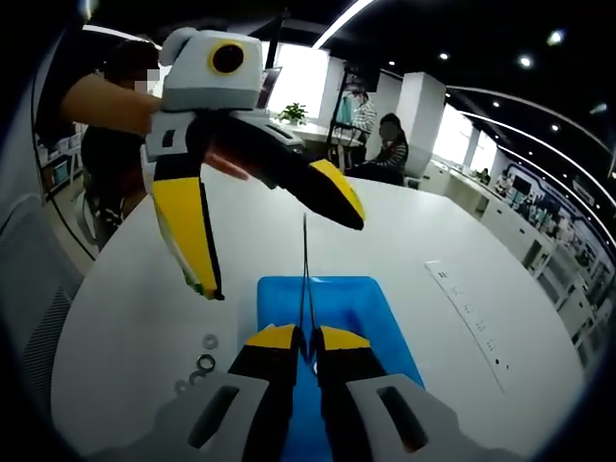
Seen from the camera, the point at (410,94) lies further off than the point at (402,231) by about 258.5 centimeters.
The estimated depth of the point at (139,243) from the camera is 23.6 centimeters.
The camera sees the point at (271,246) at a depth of 30.1 centimeters.
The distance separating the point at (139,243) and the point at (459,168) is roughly 593.6 centimeters.
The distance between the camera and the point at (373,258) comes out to 32.4 centimeters.
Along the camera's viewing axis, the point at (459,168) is 404.5 centimeters out.
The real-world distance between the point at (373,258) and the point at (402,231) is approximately 15.5 centimeters.
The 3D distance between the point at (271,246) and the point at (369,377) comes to 25.8 centimeters.
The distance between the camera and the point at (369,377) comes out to 5.8 centimeters.
